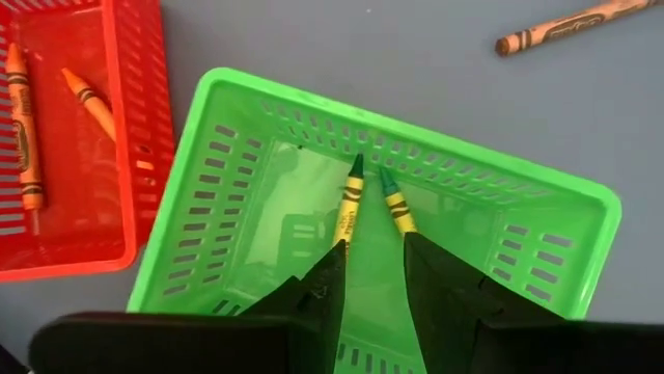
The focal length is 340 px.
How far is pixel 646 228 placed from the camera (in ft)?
0.53

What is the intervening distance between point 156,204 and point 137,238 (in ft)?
0.08

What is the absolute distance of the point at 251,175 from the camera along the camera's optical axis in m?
0.17

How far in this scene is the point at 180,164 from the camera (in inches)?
4.88

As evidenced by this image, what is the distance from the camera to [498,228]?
0.16 m

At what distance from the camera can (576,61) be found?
6.50 inches

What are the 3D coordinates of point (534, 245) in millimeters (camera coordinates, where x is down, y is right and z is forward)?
(23, 81, 136)

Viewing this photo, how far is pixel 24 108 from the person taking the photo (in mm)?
182

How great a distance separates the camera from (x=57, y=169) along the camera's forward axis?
0.19m

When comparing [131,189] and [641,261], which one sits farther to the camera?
[641,261]

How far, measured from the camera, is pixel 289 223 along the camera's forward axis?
17.5 cm

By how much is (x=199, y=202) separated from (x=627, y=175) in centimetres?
20.1

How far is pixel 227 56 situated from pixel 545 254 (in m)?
0.18

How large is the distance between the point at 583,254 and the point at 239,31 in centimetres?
18.6

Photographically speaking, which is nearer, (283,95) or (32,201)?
(283,95)

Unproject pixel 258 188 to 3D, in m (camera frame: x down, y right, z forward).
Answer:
(-0.001, -0.040, 0.176)

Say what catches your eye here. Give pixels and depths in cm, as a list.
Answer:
- green plastic basket (540, 224): 13.6 cm

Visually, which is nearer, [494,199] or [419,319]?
[419,319]
